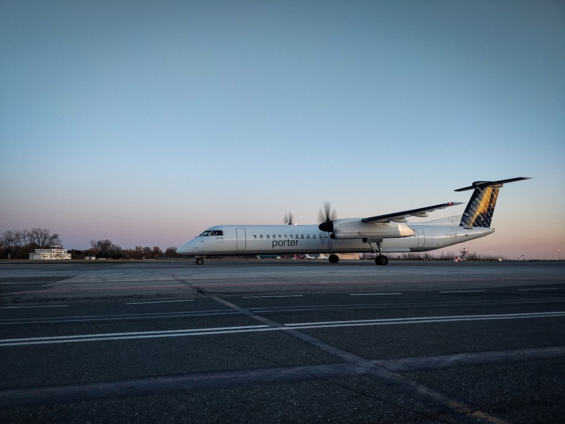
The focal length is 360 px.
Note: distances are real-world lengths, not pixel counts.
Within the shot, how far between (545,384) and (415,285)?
29.1ft

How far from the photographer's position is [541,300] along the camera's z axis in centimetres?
884

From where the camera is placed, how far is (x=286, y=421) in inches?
103

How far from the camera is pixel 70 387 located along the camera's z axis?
321 centimetres

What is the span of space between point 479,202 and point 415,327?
115 feet

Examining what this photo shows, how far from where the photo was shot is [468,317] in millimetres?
6543

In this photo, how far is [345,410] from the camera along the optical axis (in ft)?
9.04

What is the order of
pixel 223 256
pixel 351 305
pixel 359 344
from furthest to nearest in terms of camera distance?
pixel 223 256, pixel 351 305, pixel 359 344

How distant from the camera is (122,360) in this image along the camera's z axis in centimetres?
403

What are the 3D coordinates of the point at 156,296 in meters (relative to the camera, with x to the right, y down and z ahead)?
(-3.24, 2.18, 9.40)

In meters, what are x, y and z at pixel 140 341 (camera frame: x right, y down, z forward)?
(-1.87, 1.72, 4.82)

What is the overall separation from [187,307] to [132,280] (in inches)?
266

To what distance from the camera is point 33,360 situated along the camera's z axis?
403 centimetres

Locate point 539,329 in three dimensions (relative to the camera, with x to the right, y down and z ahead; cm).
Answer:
(396, 181, 560)

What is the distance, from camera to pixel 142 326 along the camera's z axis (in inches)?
228

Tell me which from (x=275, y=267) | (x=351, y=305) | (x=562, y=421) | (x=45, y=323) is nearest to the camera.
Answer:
(x=562, y=421)

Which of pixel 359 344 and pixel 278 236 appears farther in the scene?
pixel 278 236

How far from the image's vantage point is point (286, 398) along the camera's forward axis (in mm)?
2980

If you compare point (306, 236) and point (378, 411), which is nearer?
point (378, 411)

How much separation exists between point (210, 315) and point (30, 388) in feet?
12.0

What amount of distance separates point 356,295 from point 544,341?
16.0 ft

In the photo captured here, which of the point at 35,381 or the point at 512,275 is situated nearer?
the point at 35,381

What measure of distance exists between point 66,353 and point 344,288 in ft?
26.1
